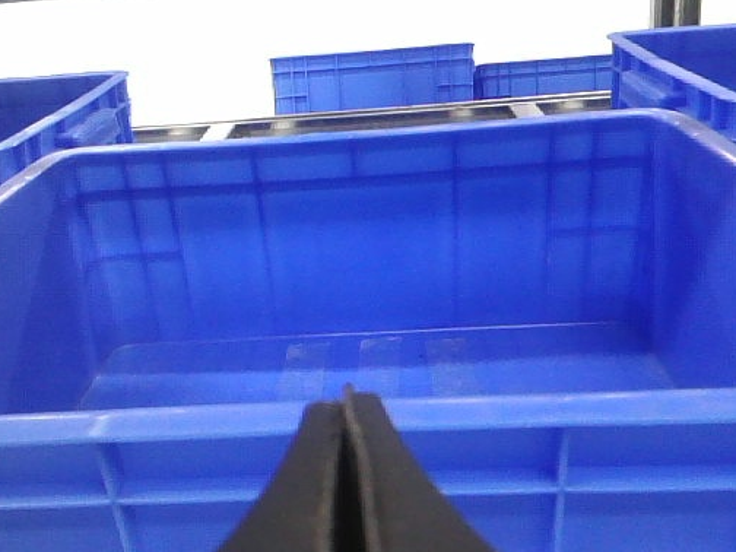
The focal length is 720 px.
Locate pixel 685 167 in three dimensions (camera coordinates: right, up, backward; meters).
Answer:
(0.192, 0.066, -0.447)

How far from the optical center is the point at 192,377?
52.1 cm

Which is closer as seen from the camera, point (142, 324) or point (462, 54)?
point (142, 324)

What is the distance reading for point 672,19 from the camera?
1888 millimetres

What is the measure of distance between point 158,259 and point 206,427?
1.101 ft

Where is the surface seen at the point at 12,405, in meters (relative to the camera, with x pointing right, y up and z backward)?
(-0.205, -0.075, -0.410)

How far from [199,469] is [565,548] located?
11.9 centimetres

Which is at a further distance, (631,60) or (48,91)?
(48,91)

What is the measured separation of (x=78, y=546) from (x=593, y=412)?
6.69 inches

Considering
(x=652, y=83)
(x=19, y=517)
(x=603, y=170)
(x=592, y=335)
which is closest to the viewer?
(x=19, y=517)

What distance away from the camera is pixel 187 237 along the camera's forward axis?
1.711 feet

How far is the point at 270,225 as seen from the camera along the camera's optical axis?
517 millimetres

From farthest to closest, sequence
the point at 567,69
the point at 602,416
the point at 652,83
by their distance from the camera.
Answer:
1. the point at 567,69
2. the point at 652,83
3. the point at 602,416

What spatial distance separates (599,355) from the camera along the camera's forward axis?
0.518 m

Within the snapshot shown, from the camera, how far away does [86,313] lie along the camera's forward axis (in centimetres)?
51.8

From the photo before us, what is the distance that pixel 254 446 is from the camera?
22.0cm

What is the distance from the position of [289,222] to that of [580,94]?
2.780 ft

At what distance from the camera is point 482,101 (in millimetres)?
1200

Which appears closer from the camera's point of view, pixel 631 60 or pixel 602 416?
pixel 602 416

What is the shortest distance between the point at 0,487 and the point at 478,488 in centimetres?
15.0

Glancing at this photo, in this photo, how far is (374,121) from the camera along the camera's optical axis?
3.824ft

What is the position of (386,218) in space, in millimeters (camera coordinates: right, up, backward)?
(13, 41, -514)

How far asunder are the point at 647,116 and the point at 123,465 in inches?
15.90
